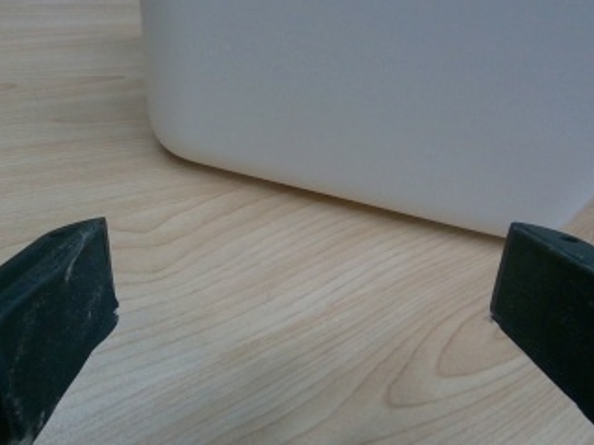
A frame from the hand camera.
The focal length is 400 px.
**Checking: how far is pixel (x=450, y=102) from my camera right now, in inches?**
I'd estimate 6.9 inches.

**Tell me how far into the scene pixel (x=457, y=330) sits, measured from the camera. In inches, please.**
Around 7.3 inches.

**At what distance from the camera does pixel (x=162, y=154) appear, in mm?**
The depth is 232 millimeters.

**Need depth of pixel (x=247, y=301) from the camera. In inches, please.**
Approximately 6.8 inches.

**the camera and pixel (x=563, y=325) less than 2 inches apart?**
no

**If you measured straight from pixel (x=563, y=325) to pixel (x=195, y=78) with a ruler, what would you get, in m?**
It comes to 0.164 meters.

